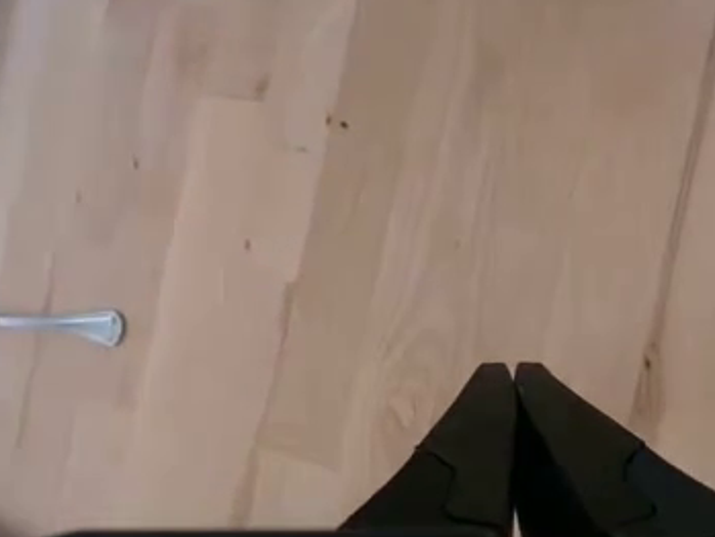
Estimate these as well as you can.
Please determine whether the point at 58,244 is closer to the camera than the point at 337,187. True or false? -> false
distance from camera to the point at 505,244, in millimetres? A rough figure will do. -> approx. 323 mm
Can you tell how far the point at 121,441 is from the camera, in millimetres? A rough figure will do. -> approx. 426 mm
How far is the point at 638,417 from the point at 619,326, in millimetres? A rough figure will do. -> approx. 42 mm
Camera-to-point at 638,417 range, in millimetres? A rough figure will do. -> approx. 286 mm
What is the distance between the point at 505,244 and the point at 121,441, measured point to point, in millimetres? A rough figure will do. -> approx. 268 mm
